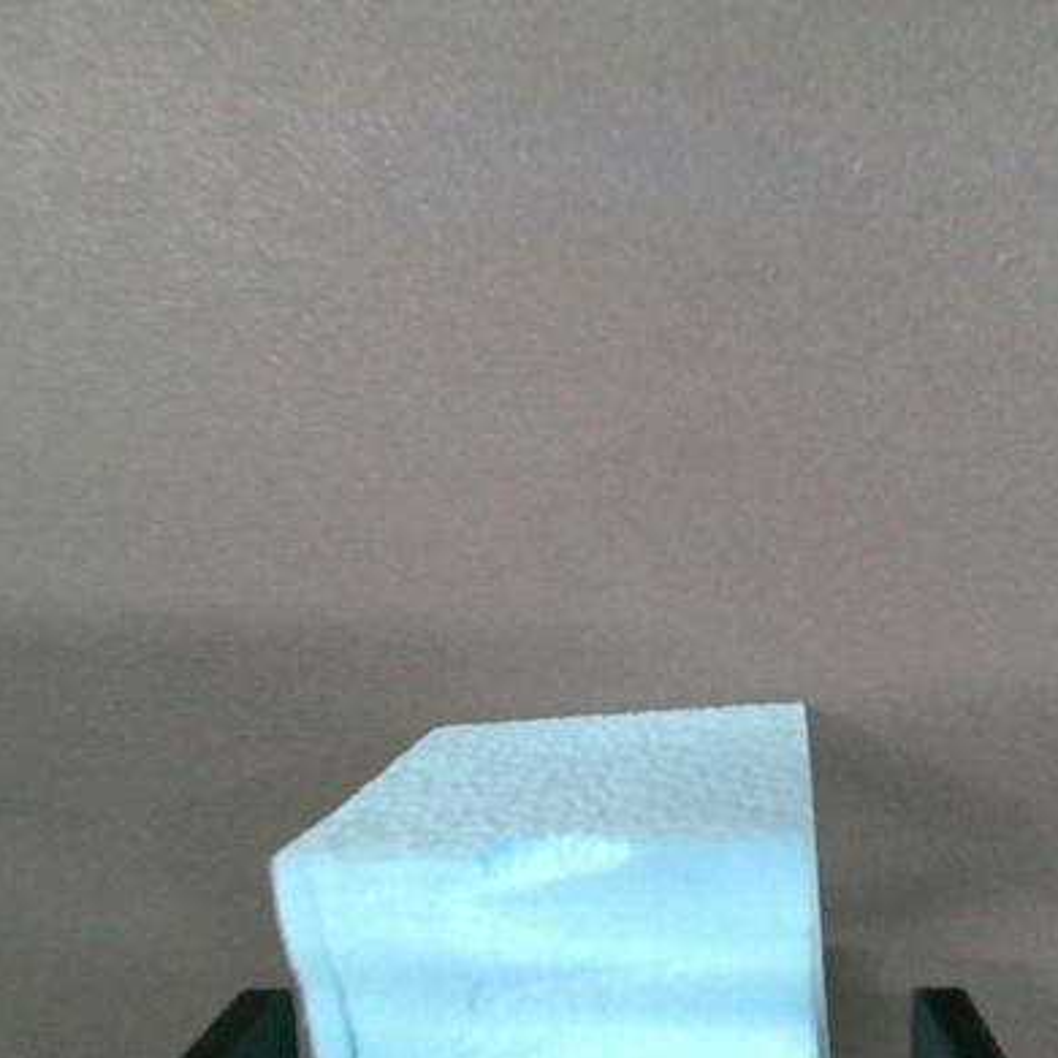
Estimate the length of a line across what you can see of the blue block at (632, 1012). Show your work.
True size ≈ 5.4 cm
Endpoints: (311, 1033), (823, 1001)
Size in the image = √((823 − 311)² + (1033 − 1001)²) = 513 px
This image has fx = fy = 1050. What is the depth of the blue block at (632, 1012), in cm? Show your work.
Depth = focal length × true size ÷ size in the image = 1050 × 5.4 ÷ 513 = 11.1 cm
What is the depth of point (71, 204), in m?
0.159
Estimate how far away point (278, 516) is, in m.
0.166
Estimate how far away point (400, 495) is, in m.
0.163
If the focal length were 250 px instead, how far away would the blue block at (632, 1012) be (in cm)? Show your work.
Depth = focal length × true size ÷ size in the image = 250 × 5.4 ÷ 513 = 2.6 cm
